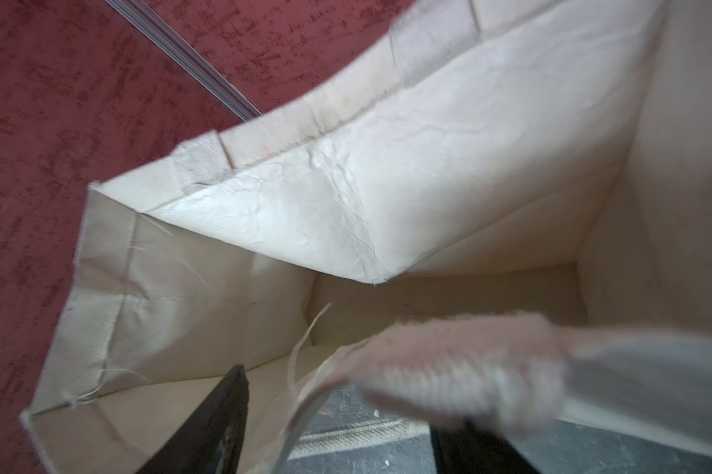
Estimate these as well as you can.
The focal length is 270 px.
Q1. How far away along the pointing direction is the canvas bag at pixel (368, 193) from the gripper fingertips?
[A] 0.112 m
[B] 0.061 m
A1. A

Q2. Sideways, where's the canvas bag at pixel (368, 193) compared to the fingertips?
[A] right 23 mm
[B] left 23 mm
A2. A

